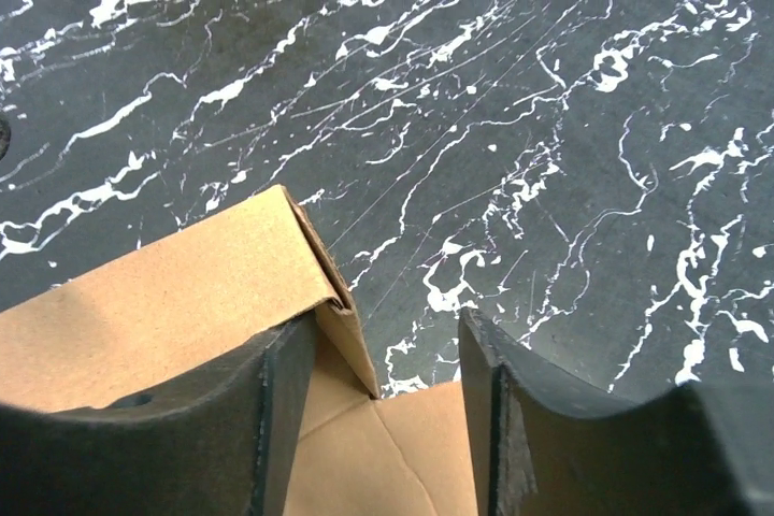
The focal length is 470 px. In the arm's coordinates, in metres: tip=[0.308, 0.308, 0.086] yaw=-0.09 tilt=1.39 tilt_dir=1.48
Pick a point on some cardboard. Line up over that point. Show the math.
Cardboard: at (111, 333)
Spot straight below the gripper: (388, 379)
Error right in the picture ≈ -0.071 m
Error up in the picture ≈ -0.013 m, ignoring height (the point only appears above the landing spot because of the viewpoint)
Picture right, in the arm's axes = (cos(yaw), sin(yaw)) = (cos(-0.09), sin(-0.09)) = (0.996, -0.090)
Picture up, in the arm's axes = (-sin(yaw), cos(yaw)) = (0.090, 0.996)
Move = error right × picture right + error up × picture up = -0.071 × (0.996, -0.090) + (-0.013) × (0.090, 0.996) = (-0.072, -0.007) m
Target = tip + move = (0.308, 0.308) + (-0.072, -0.007) = (0.236, 0.301) m
Length of the move = √((-0.072)² + (-0.007)²) = 0.072 m
Lined up to begin with (within 0.02 m)? 0.072 ≥ 0.02, so no
